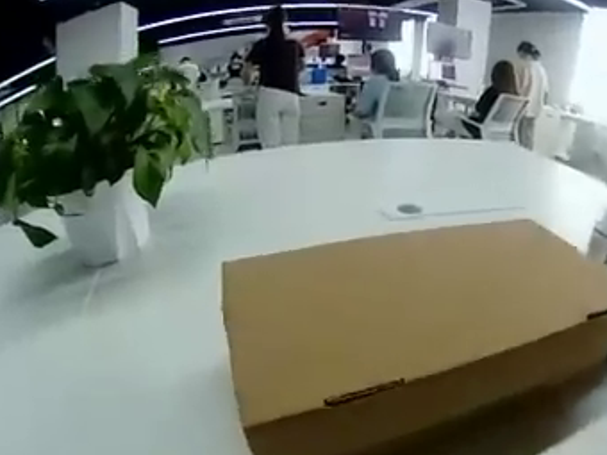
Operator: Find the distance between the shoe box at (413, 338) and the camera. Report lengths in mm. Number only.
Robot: 193
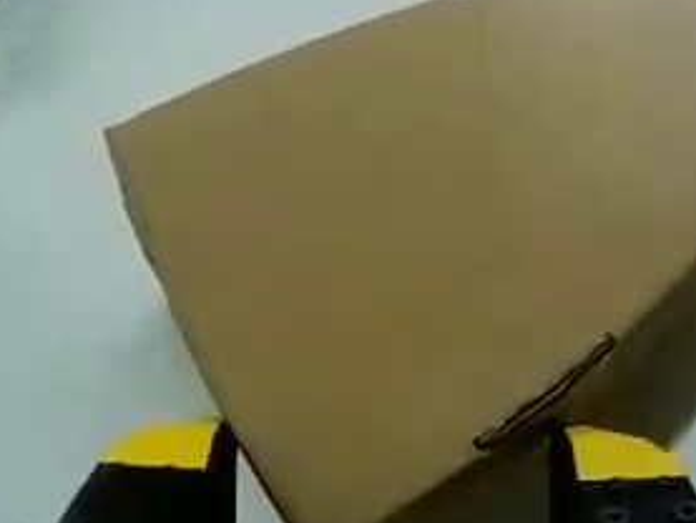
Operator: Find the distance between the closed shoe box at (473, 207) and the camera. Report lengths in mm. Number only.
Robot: 131
